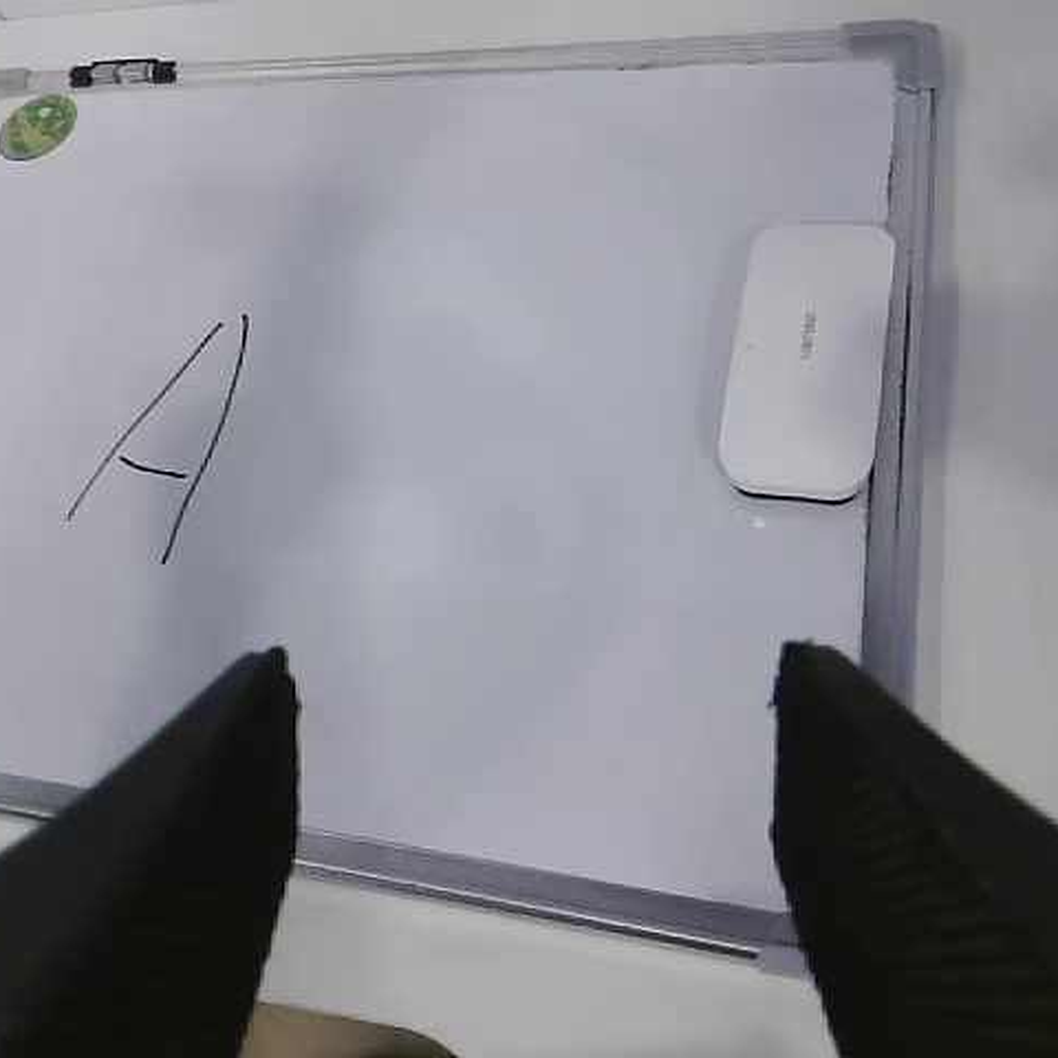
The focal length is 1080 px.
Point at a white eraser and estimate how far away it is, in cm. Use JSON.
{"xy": [812, 331], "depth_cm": 45.1}
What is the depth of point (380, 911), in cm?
41.6
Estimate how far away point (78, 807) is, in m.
0.09
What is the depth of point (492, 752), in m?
0.43
